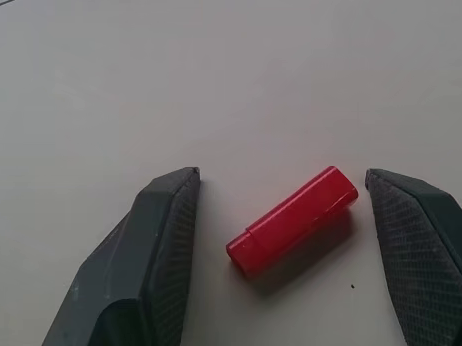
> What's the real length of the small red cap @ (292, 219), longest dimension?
3.2 cm
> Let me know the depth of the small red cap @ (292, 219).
8.9 cm
